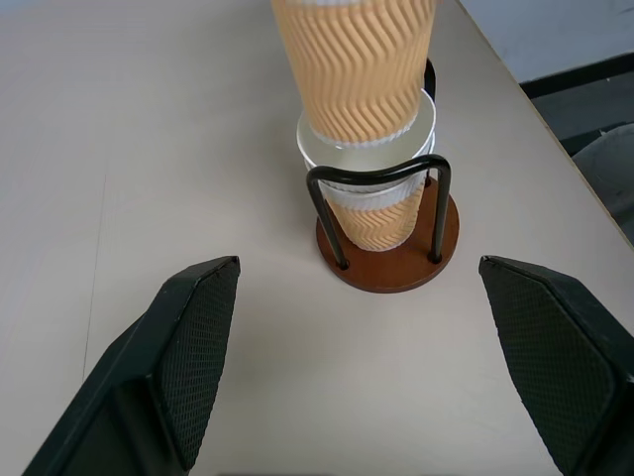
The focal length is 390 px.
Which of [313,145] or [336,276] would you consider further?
[336,276]

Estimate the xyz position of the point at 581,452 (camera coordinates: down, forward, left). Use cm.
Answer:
(3.6, 6.6, -4.5)

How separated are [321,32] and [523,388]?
0.113 metres

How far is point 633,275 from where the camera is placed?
0.244m

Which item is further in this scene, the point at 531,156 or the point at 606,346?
the point at 531,156

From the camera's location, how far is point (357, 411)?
0.238 meters

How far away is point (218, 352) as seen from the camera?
8.8cm

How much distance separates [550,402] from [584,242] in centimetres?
23.0

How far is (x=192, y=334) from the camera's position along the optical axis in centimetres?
7.3

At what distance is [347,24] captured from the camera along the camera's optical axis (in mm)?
117

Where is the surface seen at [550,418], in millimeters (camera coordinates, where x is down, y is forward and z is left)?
(35, 74, -45)

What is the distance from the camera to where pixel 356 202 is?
195 mm

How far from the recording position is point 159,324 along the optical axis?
67mm

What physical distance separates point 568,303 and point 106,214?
36.9 cm

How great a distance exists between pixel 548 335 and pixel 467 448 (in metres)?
0.179

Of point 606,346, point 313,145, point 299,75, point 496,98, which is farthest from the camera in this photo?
point 496,98

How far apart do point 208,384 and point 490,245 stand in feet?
0.777

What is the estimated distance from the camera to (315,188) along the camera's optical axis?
7.23 inches

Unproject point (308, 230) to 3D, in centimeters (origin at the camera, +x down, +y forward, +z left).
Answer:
(-0.7, 29.8, 0.7)

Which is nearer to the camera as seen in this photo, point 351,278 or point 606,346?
point 606,346

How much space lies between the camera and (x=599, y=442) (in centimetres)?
6.2

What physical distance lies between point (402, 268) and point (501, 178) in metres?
0.108

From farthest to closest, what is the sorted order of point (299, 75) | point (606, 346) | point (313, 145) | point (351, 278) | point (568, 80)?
point (568, 80) > point (351, 278) > point (313, 145) > point (299, 75) > point (606, 346)
